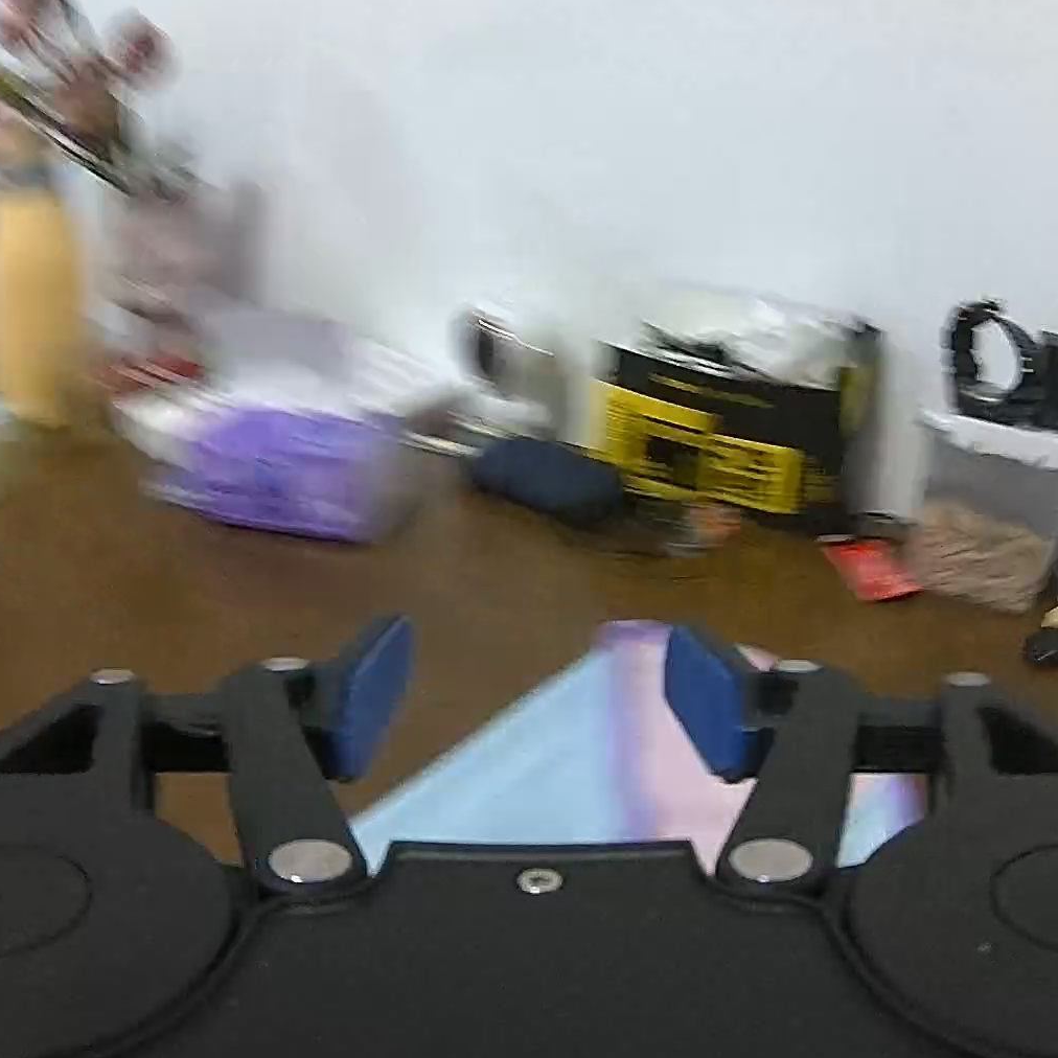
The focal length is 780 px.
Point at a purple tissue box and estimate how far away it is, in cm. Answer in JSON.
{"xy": [321, 475], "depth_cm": 50.7}
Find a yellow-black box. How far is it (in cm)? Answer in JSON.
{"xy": [687, 428], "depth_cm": 53.5}
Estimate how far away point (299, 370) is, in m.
0.536
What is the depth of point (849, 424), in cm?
49.7
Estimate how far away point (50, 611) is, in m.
0.417
